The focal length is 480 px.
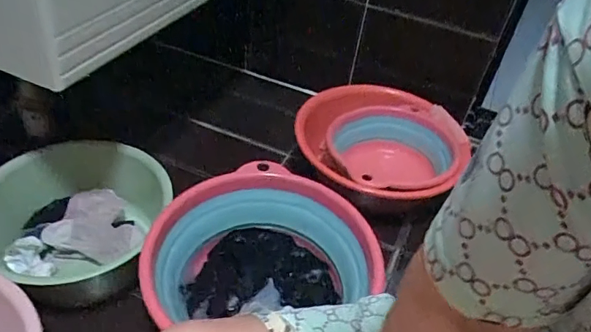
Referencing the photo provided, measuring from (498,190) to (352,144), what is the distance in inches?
32.02

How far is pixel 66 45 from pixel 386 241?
0.660 m

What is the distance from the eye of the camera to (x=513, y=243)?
261 mm

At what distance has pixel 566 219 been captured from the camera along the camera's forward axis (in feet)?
0.783

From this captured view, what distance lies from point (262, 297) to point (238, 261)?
94mm

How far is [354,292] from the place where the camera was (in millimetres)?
821

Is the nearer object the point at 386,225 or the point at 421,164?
the point at 386,225

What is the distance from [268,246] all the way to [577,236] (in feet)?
2.166

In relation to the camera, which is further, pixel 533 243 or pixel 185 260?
pixel 185 260

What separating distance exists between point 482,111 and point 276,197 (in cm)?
64.9

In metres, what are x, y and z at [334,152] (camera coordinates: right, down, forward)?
(0.087, -0.030, 1.070)

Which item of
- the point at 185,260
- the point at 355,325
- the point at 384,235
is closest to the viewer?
the point at 355,325

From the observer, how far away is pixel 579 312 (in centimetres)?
27.1

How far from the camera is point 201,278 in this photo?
0.810 m

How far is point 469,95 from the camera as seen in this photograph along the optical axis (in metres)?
1.199

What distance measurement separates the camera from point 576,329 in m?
0.279

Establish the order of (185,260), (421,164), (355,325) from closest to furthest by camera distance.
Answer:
(355,325), (185,260), (421,164)

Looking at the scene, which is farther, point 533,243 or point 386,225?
point 386,225

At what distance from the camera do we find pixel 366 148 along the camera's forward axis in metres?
1.087

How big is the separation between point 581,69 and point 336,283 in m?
0.664

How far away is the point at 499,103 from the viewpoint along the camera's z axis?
1233 mm

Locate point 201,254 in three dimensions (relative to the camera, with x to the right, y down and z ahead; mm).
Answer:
(-163, 154, 834)

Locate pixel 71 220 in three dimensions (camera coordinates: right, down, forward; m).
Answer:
(-0.395, 0.096, 0.847)
